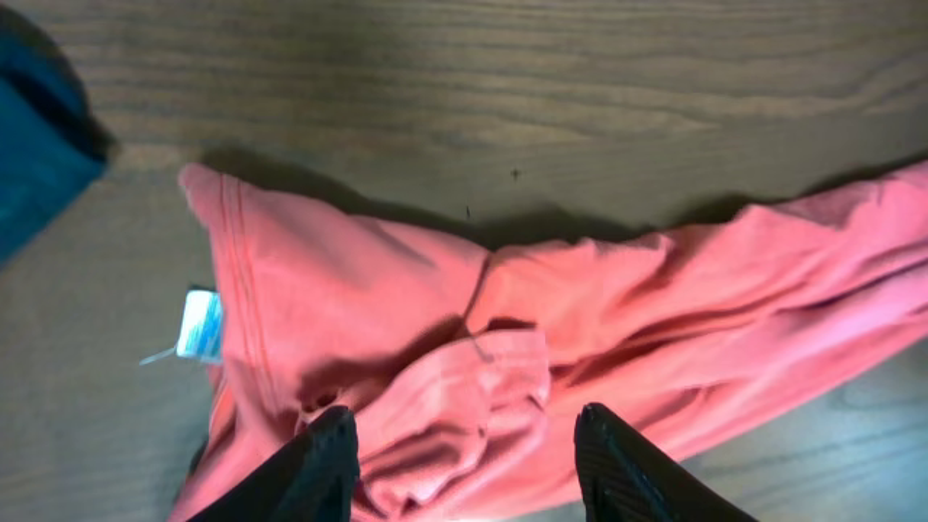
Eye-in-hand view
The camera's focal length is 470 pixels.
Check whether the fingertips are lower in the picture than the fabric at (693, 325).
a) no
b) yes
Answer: b
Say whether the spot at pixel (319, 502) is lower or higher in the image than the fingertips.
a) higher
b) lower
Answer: b
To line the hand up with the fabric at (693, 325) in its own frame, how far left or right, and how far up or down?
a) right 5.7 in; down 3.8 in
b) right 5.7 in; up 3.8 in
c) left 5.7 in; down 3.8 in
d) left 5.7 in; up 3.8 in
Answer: a
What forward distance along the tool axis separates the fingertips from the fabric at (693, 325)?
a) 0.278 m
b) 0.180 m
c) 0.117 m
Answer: b
